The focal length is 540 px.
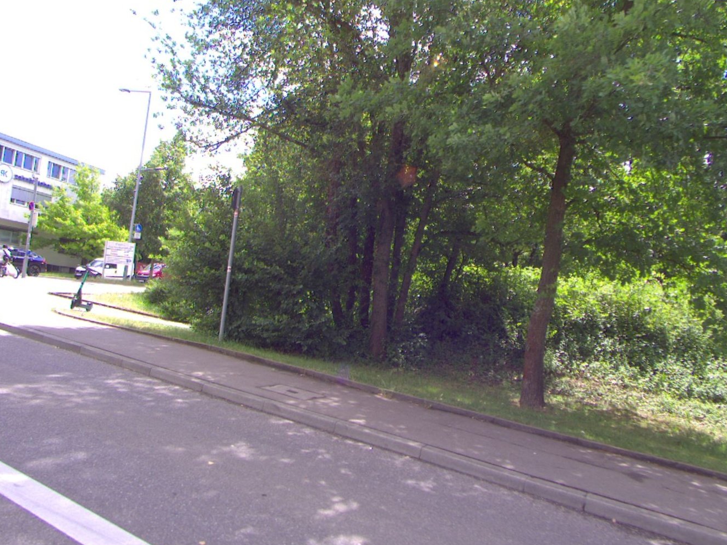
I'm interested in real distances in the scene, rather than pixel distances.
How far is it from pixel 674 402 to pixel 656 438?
325 centimetres

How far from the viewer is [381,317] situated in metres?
11.6

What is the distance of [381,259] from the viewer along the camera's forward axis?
11643 mm

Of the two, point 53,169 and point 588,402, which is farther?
point 53,169

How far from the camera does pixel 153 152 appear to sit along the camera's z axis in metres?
30.8

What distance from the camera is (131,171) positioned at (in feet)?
99.6

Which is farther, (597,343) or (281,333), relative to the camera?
(597,343)

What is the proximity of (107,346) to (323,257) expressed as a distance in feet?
13.5

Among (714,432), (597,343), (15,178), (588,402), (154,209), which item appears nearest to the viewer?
(714,432)

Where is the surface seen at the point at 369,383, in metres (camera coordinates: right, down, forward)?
(0.09, 1.65, 8.39)

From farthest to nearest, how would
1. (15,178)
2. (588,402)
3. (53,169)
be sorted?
(53,169) > (15,178) > (588,402)

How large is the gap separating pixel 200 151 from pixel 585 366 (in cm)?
962

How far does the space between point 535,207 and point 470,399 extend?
4374mm

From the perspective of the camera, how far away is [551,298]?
874 cm

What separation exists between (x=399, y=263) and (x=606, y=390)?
503 cm

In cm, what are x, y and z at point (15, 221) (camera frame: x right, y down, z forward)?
(-2991, -420, 4621)

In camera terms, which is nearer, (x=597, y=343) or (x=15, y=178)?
(x=597, y=343)

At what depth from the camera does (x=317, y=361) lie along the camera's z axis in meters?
10.6

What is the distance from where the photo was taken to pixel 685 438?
7.59 metres

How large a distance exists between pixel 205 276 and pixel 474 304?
692 cm

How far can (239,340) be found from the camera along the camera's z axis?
11.3m

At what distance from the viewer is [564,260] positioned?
9.67 m

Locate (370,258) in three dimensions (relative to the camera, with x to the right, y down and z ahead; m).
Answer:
(0.16, -0.33, 13.29)
